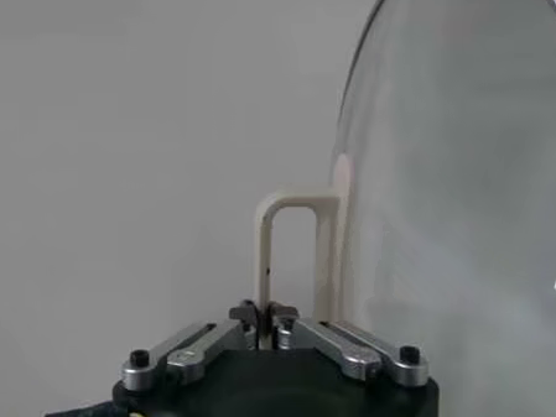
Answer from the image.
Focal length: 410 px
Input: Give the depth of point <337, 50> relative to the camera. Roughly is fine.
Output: About 51cm
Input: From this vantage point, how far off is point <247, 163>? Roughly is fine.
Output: About 54cm
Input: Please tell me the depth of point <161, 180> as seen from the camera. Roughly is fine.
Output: About 54cm
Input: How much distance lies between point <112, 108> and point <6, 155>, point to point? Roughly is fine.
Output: About 17cm
